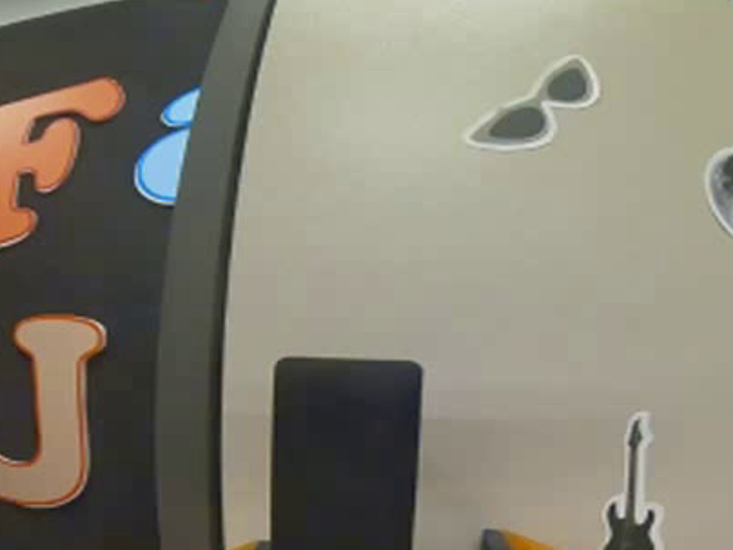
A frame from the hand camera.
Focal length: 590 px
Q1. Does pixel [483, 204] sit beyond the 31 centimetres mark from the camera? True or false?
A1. false

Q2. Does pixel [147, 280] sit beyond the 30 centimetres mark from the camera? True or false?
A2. true

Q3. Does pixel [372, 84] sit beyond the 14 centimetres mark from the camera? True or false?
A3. true

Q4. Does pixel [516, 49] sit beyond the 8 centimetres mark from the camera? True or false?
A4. true

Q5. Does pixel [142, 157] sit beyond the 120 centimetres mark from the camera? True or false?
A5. false

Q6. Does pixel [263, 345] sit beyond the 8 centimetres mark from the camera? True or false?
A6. true

